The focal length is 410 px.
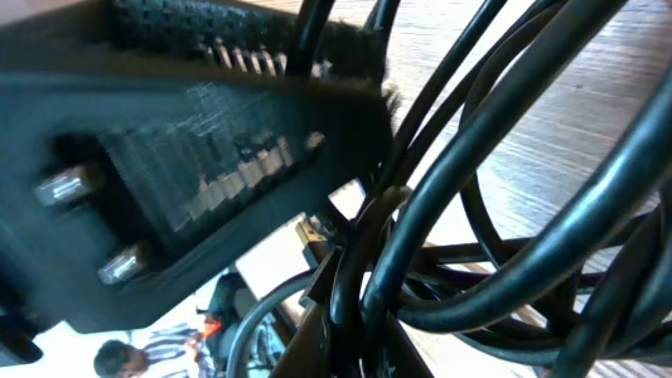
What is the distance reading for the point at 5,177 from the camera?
0.073 metres

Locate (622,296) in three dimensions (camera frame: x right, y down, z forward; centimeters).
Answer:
(5.3, 2.0, 7.3)

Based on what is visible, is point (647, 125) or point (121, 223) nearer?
point (647, 125)

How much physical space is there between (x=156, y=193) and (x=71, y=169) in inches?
0.57

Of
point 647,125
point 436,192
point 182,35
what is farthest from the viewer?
point 182,35

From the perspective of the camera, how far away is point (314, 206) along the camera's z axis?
0.288 ft

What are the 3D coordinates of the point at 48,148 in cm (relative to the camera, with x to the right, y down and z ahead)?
(-4.9, -0.7, 7.1)

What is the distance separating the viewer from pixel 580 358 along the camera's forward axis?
2.99 inches

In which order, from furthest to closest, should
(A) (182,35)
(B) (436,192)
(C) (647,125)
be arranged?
(A) (182,35) → (B) (436,192) → (C) (647,125)

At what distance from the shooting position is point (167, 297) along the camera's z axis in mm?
91

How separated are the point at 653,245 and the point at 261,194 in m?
0.075

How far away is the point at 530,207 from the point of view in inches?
6.96

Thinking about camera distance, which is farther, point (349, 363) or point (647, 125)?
point (349, 363)

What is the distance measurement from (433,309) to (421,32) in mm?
175

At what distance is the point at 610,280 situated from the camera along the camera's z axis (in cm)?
7.5

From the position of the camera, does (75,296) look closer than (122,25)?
Yes

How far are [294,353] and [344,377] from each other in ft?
0.057

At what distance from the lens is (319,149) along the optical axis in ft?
0.267

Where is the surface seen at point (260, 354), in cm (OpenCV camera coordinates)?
(-8.8, 19.5, 49.1)

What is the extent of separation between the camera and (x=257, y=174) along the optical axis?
0.265 feet

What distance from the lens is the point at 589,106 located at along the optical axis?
5.73 inches
